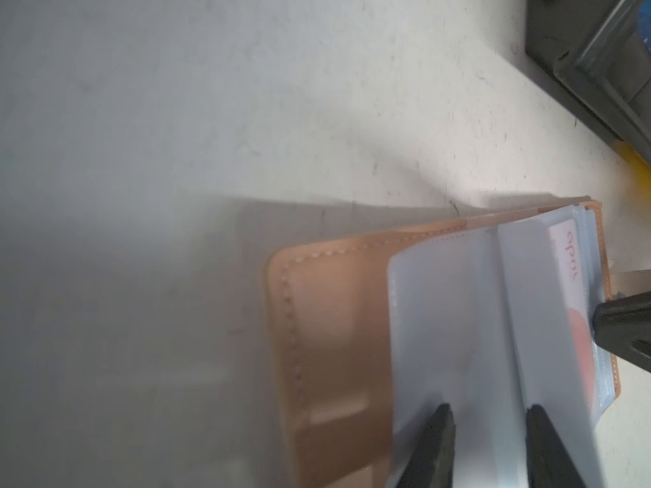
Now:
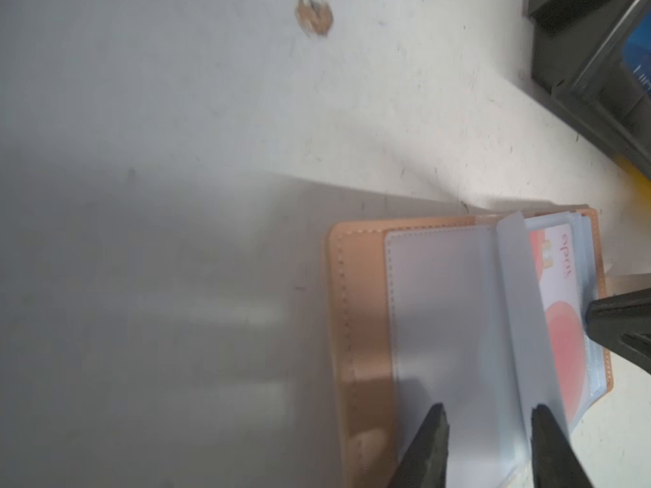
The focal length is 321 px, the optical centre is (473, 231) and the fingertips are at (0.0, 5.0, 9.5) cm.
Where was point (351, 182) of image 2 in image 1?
[307, 183]
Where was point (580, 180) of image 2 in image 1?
[579, 170]
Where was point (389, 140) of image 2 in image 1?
[355, 127]
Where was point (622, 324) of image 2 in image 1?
[636, 329]
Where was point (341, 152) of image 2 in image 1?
[289, 143]
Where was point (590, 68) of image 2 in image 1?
[598, 40]
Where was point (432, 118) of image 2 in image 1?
[411, 99]
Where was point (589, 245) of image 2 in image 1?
[594, 241]
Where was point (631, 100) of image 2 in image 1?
[641, 77]
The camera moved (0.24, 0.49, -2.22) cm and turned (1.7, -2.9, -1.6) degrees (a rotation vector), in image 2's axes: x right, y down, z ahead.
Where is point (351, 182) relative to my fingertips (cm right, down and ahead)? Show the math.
Match in image 1: (307, 183)
Lens distortion: small
Without the rotation = (307, 183) rotated by (-1.7, 2.9, 1.6) degrees = (329, 189)
Parallax in x = 329 - 351 = -22 px
Pixels from centre = 329 - 473 = -144 px
Depth = (focal length * move right - pixels from centre * move ahead) / parallax = (321 * 0.24 - (-144) * (-2.22)) / (-22) = (77.04 - 319.68) / (-22) = -242.64 / (-22) = 11.0 cm
Right of the camera = (x - centre x) * depth / focal length = (351 - 473) * 11.0 / 321 = -4.2 cm
Down from the camera = (y - centre y) * depth / focal length = (182 - 231) * 11.0 / 321 = -1.7 cm
Offset = (right, down, depth) - fingertips = (-4.2, -1.7, 11.0) - (0.0, 5.0, 9.5) = (-4.2, -6.7, 1.5) cm
Between the fingers? no
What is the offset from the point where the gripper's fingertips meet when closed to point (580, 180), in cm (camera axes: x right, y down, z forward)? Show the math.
Match in image 1: (579, 170)
Lens distortion: small
Without the rotation = (579, 170) rotated by (-1.7, 2.9, 1.6) degrees = (598, 182)
Parallax in x = 598 - 580 = 18 px
Pixels from centre = 598 - 473 = 125 px
Depth = (focal length * move right - pixels from centre * move ahead) / parallax = (321 * 0.24 - 125 * (-2.22)) / 18 = (77.04 - (-277.5)) / 18 = 354.54 / 18 = 19.7 cm
Right of the camera ≈ 6.5 cm
Down from the camera ≈ -2.9 cm
Offset = (right, down, depth) - fingertips = (6.5, -2.9, 19.7) - (0.0, 5.0, 9.5) = (6.5, -7.9, 10.2) cm
Between the fingers? no
